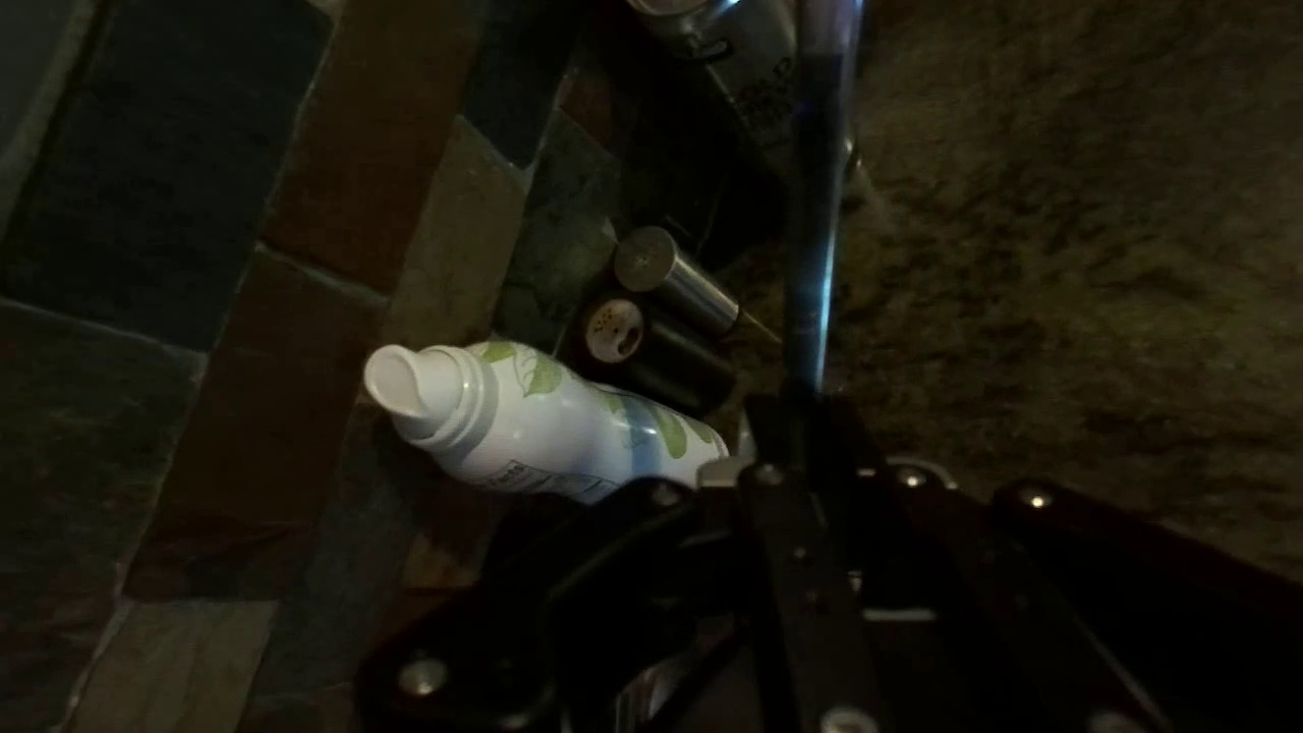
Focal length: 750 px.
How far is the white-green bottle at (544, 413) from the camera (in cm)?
25.4
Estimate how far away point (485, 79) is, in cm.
26.4
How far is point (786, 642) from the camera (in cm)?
8.0
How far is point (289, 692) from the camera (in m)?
0.248
